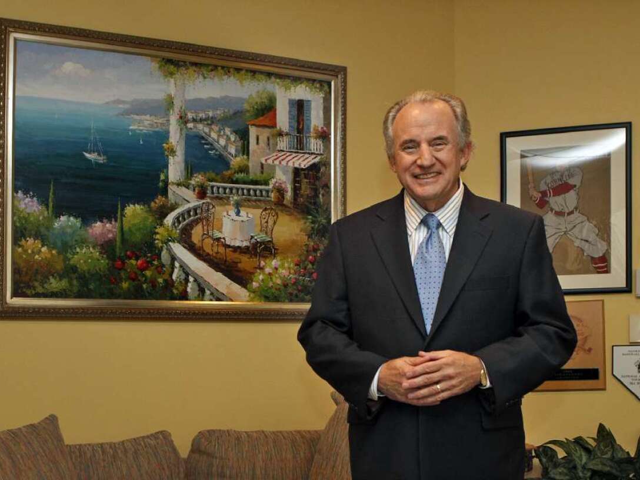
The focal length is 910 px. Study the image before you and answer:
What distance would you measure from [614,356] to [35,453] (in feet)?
7.54

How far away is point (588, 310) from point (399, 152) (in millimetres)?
1997

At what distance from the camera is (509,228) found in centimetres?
207

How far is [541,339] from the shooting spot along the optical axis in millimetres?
1948

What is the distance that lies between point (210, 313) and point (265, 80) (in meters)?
1.02

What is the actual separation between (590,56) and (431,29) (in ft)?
2.54

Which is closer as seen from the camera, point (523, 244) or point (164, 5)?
point (523, 244)

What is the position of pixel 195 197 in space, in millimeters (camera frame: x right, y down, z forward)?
(-500, -171, 3665)

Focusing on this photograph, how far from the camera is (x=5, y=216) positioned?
3.25 meters

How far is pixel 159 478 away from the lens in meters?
3.25

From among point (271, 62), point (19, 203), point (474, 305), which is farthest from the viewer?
point (271, 62)

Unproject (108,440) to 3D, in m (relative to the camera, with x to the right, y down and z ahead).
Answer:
(-0.79, 0.75, 3.43)

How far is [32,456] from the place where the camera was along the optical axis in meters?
2.89

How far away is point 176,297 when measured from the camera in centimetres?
359

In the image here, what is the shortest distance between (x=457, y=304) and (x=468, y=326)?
0.05m

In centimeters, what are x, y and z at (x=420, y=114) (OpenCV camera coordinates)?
(24, -29, 212)

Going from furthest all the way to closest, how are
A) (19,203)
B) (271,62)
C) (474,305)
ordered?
(271,62) → (19,203) → (474,305)

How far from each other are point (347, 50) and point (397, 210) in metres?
2.09

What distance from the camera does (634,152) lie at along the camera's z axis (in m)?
3.79

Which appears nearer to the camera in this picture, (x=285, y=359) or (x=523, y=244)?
(x=523, y=244)

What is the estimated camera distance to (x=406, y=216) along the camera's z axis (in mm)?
2161

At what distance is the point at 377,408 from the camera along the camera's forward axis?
1974mm
